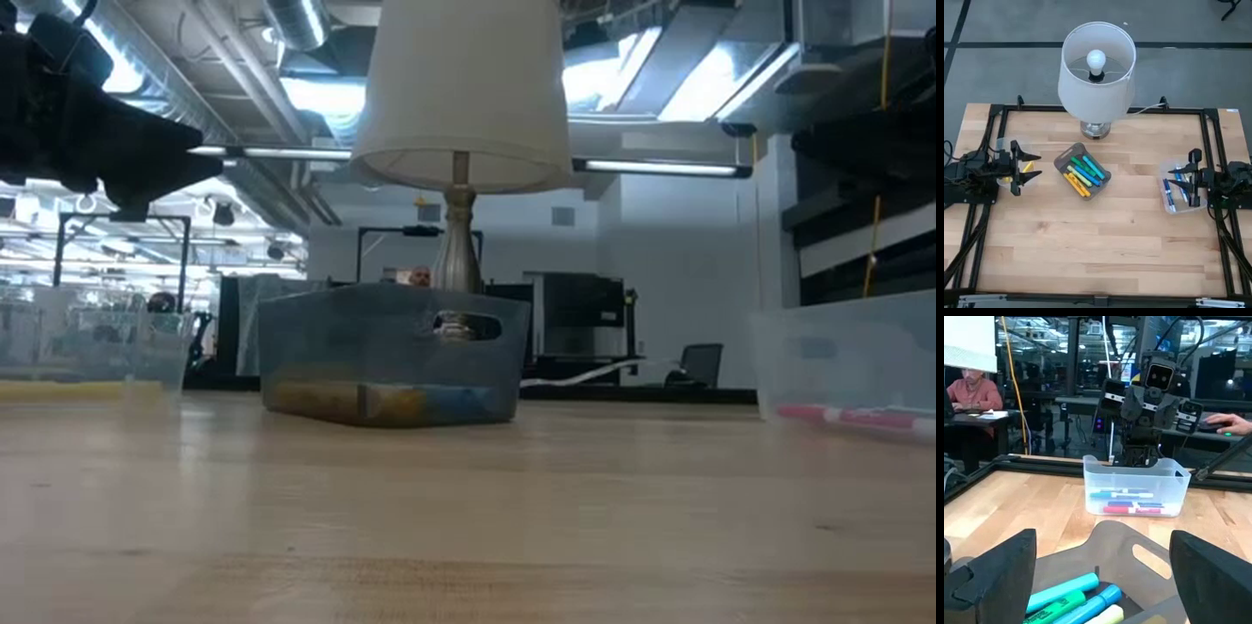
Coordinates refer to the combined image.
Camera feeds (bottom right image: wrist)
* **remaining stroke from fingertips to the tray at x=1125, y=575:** 20.6 cm.
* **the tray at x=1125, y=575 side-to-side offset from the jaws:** Right 4.8 cm.
